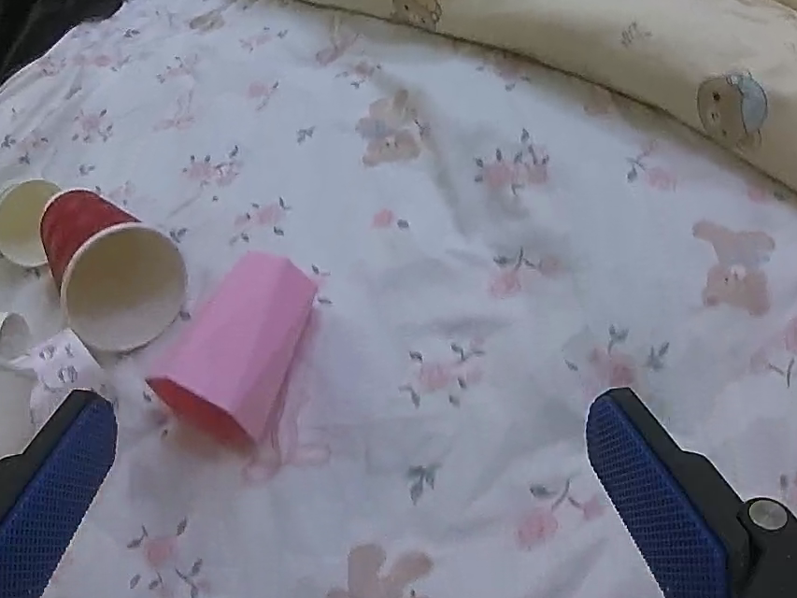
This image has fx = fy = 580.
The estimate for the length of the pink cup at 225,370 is 10.4cm.
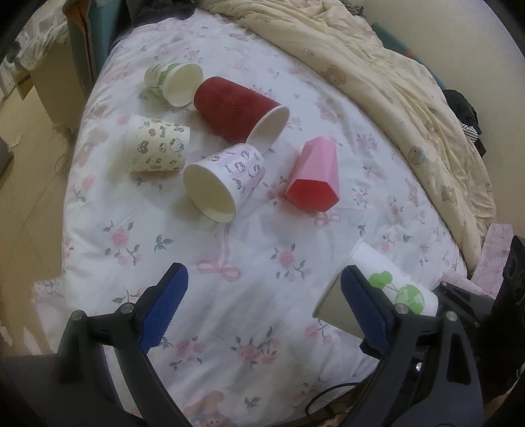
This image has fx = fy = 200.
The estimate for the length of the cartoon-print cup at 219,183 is 8.9cm.
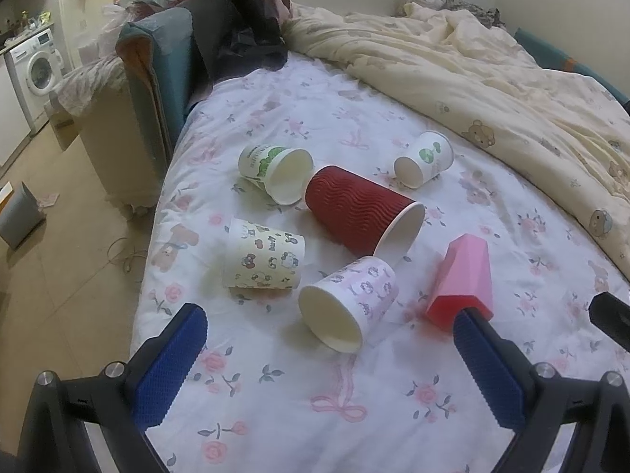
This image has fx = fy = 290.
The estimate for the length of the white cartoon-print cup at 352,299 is 8.9cm.
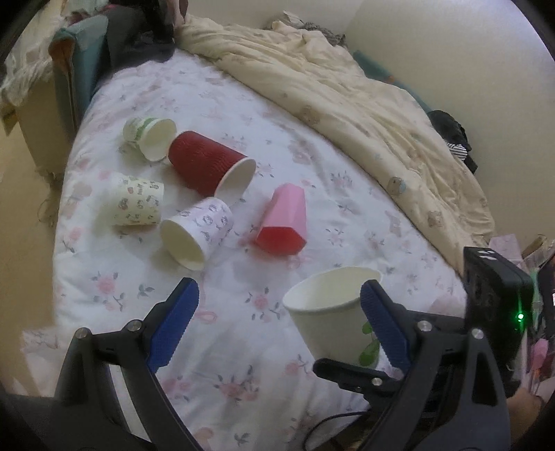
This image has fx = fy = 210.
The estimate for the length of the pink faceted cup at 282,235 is 10.9cm.
